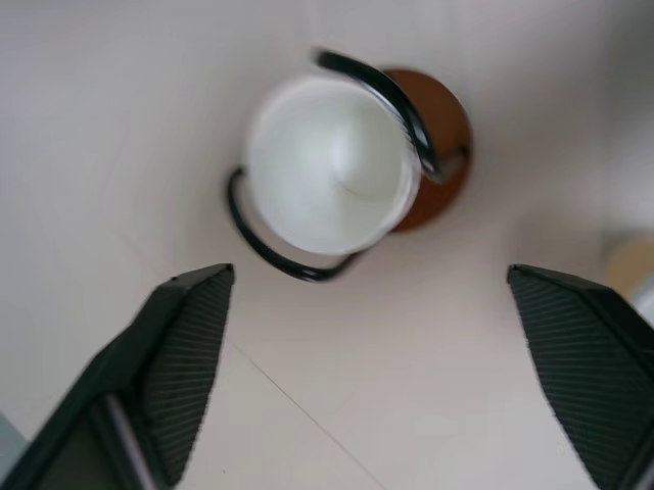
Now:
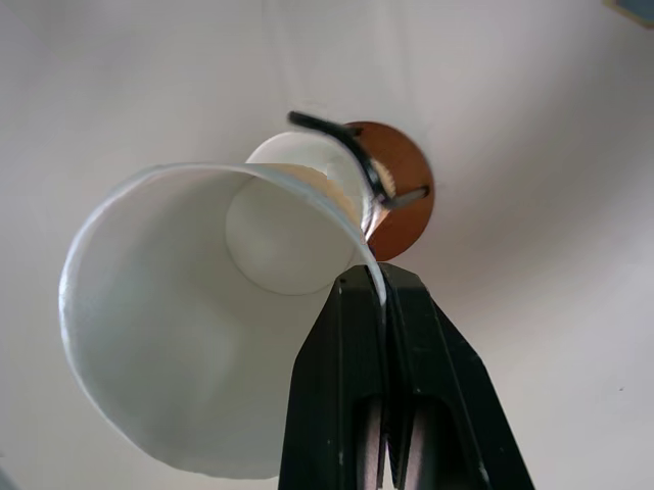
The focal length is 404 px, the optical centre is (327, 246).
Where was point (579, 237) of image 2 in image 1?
[635, 213]
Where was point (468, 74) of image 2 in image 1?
[525, 14]
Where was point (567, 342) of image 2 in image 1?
hidden
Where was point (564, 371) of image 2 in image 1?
hidden
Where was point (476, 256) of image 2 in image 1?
[513, 229]
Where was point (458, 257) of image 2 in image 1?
[492, 230]
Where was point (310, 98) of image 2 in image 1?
[333, 39]
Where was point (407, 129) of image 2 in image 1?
[445, 80]
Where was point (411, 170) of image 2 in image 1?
[446, 129]
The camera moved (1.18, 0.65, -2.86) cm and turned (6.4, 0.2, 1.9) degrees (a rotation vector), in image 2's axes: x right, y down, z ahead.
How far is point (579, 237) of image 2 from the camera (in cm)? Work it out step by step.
In image 1: (635, 213)
Lens distortion: small
Corrected for the turn = (635, 213) rotated by (-6.4, -0.2, -1.9) degrees = (631, 248)
Shift in x = 631 - 579 = 52 px
Pixels from centre = 631 - 327 = 304 px
Depth = (focal length * move right - pixels from centre * move ahead) / shift = (404 * 1.18 - 304 * (-2.86)) / 52 = (476.72 - (-869.44)) / 52 = 1346.16 / 52 = 25.9 cm
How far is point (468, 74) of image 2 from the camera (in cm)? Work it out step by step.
In image 1: (525, 14)
Lens distortion: small
Corrected for the turn = (525, 14) rotated by (-6.4, -0.2, -1.9) degrees = (506, 65)
Shift in x = 506 - 468 = 38 px
Pixels from centre = 506 - 327 = 179 px
Depth = (focal length * move right - pixels from centre * move ahead) / shift = (404 * 1.18 - 179 * (-2.86)) / 38 = (476.72 - (-511.94)) / 38 = 988.66 / 38 = 26.0 cm
